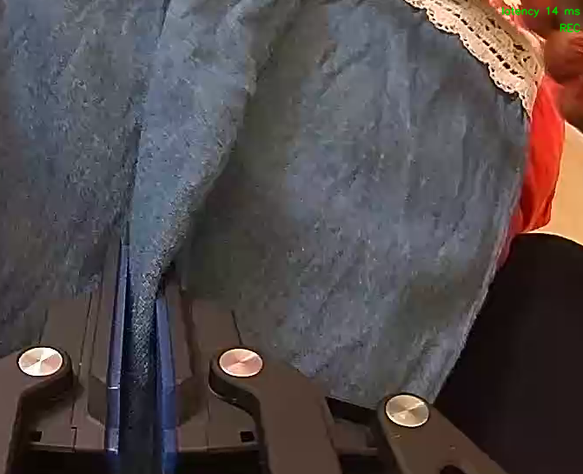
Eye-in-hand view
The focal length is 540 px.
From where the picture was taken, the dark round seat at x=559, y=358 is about 0.186 metres away.
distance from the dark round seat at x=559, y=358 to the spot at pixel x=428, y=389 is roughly 0.078 metres
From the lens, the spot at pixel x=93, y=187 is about 0.123 metres away.
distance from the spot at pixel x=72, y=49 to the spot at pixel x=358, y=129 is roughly 0.092 metres
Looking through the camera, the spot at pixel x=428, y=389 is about 0.145 metres away.
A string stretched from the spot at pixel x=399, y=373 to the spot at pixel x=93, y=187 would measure 0.094 metres.
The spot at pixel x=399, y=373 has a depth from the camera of 0.142 metres.
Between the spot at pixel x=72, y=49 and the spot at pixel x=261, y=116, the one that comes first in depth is the spot at pixel x=72, y=49.
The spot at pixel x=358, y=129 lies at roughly 0.170 metres from the camera.
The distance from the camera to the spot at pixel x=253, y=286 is 0.133 metres.
